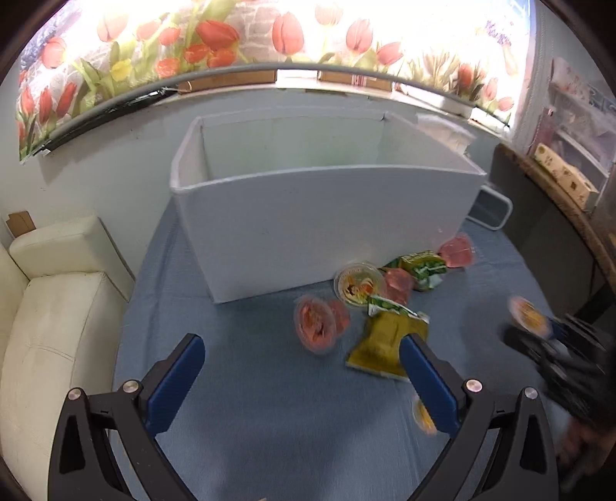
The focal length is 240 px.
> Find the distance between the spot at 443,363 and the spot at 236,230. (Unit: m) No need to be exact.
0.14 m
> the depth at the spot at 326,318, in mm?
172 mm
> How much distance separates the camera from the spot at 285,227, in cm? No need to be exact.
16 cm
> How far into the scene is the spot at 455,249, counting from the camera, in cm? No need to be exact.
24 cm
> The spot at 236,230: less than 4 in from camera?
no
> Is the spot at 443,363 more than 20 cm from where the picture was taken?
no
